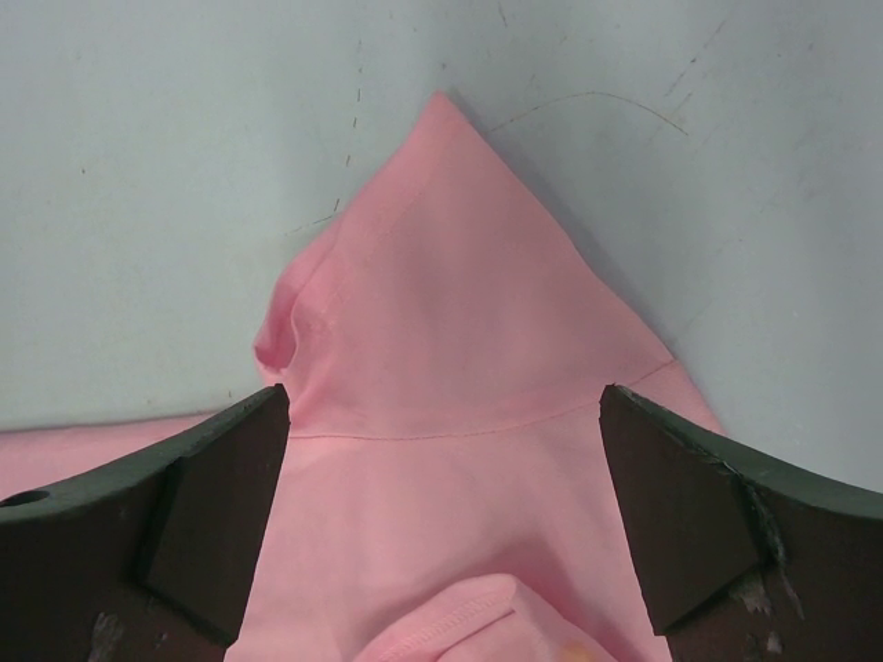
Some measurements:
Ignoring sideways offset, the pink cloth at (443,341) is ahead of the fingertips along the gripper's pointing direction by 62 mm.
